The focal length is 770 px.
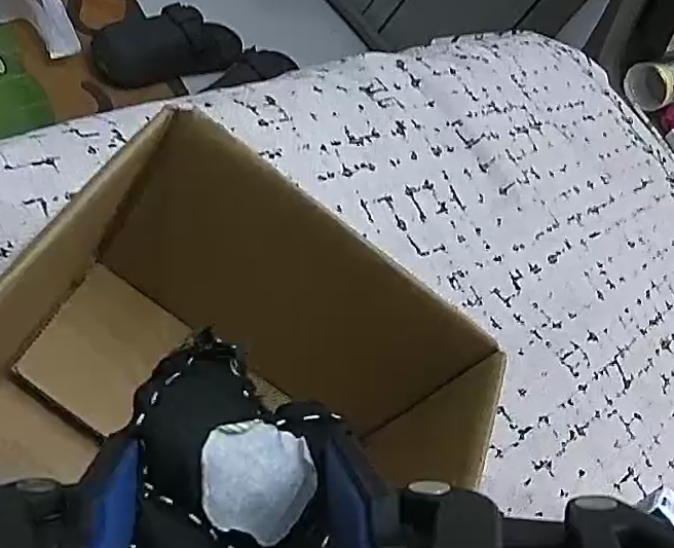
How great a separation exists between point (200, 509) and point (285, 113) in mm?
316

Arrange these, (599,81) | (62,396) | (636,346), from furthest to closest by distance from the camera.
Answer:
1. (599,81)
2. (636,346)
3. (62,396)

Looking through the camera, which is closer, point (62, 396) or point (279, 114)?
point (62, 396)

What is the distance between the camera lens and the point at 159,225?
0.939 feet

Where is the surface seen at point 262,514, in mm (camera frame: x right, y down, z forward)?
(-13, 46, 140)

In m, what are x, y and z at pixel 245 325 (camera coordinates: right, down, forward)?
(-0.037, 0.021, 0.307)

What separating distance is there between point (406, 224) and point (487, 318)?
0.235 feet

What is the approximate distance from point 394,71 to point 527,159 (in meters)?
0.120

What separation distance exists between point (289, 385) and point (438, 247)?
0.164m

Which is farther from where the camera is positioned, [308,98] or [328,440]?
[308,98]

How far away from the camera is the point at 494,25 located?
1.330 m

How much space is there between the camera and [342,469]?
0.419 ft

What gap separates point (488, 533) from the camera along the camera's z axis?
0.091 meters

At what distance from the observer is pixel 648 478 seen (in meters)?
0.426

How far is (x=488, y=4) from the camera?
4.350 ft

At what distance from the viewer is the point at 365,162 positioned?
44.7 centimetres

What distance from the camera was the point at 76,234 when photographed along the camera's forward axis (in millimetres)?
229

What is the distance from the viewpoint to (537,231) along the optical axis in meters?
0.502

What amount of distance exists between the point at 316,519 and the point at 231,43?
43.11 inches

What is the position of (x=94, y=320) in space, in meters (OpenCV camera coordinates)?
(-0.095, 0.018, 0.291)

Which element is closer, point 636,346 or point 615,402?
point 615,402

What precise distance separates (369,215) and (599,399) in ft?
0.584

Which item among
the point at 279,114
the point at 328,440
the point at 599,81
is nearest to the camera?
the point at 328,440
